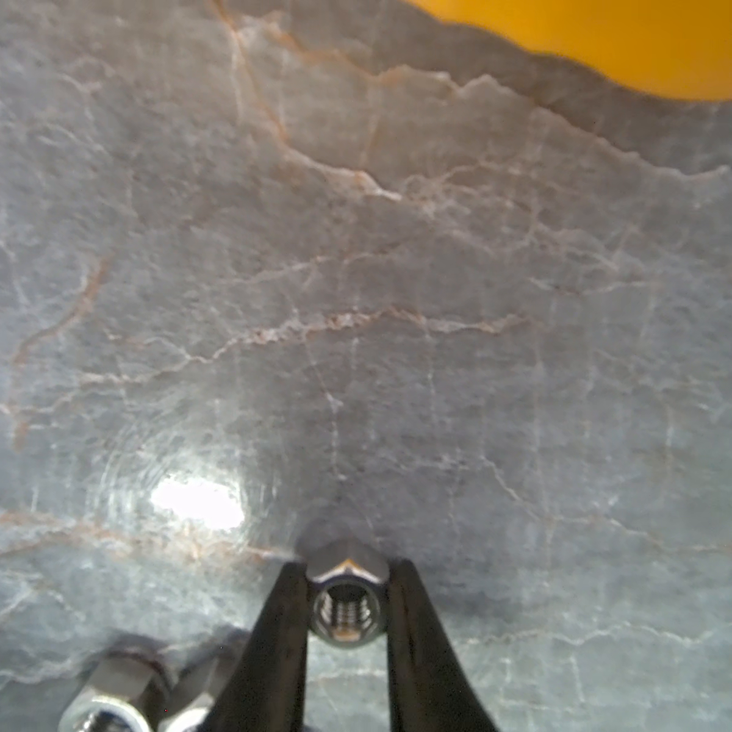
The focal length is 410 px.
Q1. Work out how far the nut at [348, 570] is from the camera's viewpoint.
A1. around 0.089 meters

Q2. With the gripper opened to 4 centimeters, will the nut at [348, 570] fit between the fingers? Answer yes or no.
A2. yes

